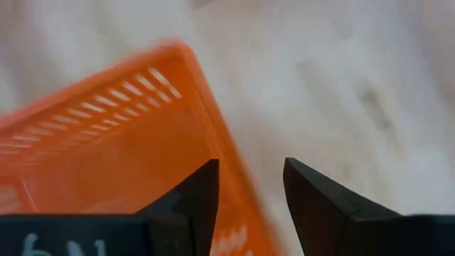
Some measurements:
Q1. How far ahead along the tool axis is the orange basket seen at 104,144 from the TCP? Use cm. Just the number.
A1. 4.8

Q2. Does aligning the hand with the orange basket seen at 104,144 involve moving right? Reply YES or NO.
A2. NO

